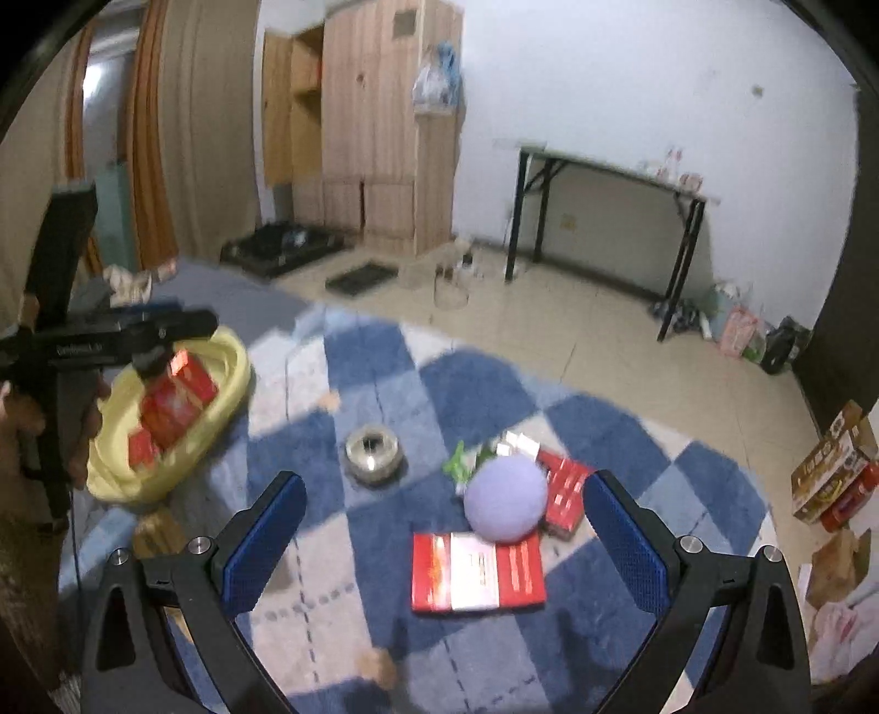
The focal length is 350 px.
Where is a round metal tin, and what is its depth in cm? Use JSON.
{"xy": [374, 452], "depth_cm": 28.2}
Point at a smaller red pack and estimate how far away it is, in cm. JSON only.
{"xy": [567, 490], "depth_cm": 23.7}
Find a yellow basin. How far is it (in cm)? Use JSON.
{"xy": [231, 350], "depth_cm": 40.3}
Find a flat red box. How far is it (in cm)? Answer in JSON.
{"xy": [478, 571], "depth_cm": 20.1}
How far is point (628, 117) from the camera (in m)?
1.196
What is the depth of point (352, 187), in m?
1.934
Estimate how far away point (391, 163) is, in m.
1.713
